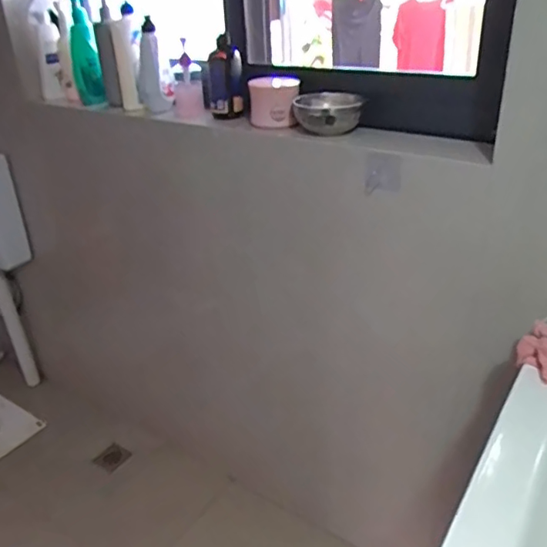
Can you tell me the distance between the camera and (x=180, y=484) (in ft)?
5.364

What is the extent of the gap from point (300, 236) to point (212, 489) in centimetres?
77.0

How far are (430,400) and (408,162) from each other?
57.3 cm

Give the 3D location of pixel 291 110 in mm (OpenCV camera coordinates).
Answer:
(36, -325, 1105)

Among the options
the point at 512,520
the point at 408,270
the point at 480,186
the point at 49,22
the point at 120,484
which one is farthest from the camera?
the point at 120,484

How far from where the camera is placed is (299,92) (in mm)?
1109

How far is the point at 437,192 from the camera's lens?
105.4 centimetres

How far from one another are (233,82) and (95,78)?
0.418 m

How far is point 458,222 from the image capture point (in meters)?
1.091

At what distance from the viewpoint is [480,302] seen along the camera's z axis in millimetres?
1186

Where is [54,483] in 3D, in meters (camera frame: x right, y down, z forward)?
(-0.668, 0.640, 1.689)

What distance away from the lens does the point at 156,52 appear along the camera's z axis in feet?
4.154

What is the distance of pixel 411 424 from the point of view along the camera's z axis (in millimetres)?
1288

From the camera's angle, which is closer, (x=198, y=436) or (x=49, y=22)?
(x=49, y=22)

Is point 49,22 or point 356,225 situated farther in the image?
point 49,22

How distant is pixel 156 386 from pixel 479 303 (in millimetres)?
1122

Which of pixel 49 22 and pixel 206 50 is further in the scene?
pixel 49 22

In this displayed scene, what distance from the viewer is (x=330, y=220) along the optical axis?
1.245 m

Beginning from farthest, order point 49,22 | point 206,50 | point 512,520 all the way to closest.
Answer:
point 49,22 → point 206,50 → point 512,520

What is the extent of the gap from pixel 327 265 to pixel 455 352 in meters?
0.364

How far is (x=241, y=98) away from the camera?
121.3cm

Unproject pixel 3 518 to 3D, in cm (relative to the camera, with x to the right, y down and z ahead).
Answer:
(-77.1, 70.0, 158.0)

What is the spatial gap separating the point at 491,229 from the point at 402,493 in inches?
24.91
